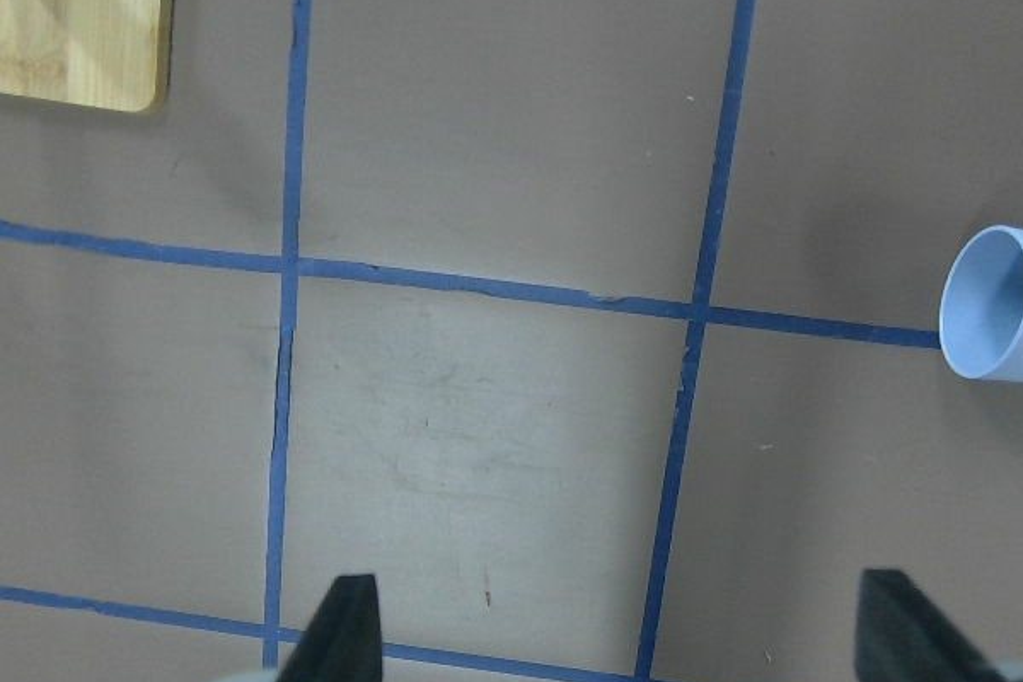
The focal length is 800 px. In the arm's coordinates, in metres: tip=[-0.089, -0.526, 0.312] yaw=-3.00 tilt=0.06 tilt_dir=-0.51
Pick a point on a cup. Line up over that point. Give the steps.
Cup: at (991, 338)
Going straight down, the gripper lands at: (615, 370)
Error right in the image ≈ 0.199 m
Error up in the image ≈ 0.020 m
Image right, in the arm's axes = (cos(yaw), sin(yaw)) = (cos(-3.00), sin(-3.00)) = (-0.990, -0.141)
Image up, in the arm's axes = (-sin(yaw), cos(yaw)) = (0.141, -0.990)
Move = error right · image right + error up · image up = 0.199 · (-0.990, -0.141) + 0.020 · (0.141, -0.990) = (-0.194, -0.048) m
New position = tip + move = (-0.089, -0.526) + (-0.194, -0.048) = (-0.283, -0.574) m
Distance to move = √((-0.194)² + (-0.048)²) = 0.200 m
Lined up to begin with (within 0.02 m)? 0.200 ≥ 0.02, so no
